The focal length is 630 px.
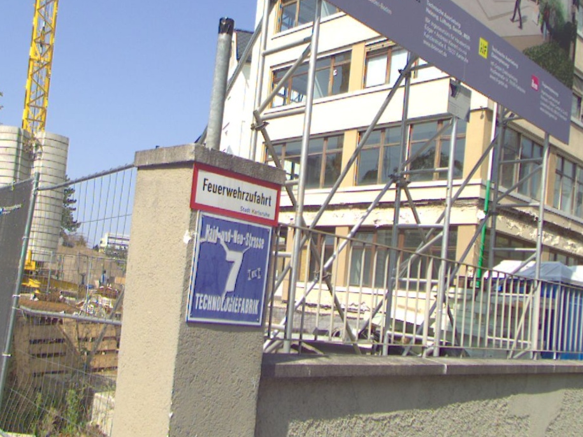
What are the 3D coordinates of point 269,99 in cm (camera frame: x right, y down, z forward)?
(-19, -86, 484)

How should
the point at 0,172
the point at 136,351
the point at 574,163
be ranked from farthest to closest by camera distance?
the point at 574,163
the point at 0,172
the point at 136,351

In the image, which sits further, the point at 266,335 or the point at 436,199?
the point at 436,199

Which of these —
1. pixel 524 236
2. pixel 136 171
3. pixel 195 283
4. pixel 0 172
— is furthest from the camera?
pixel 524 236

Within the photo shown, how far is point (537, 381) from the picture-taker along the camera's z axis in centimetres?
582

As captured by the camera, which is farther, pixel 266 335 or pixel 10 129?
pixel 10 129

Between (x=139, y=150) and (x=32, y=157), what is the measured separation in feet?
77.9

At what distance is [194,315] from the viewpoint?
9.29 ft

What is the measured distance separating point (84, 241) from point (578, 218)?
42.5 meters

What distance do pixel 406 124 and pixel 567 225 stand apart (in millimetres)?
26149

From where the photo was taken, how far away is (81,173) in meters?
4.05

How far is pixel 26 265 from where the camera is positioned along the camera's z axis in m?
4.49

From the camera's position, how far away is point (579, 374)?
21.6ft

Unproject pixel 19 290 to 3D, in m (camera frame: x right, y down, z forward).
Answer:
(-2.03, 0.51, 4.45)

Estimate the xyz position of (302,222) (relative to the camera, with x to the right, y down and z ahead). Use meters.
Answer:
(0.06, 0.03, 4.43)

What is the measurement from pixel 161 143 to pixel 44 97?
26.5 m

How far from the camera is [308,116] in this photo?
14.8ft

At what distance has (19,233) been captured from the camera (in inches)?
184

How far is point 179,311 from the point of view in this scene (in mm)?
2813

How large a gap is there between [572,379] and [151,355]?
783 centimetres

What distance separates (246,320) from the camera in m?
3.10

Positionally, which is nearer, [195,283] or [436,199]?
[195,283]

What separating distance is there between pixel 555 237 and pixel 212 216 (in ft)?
94.5
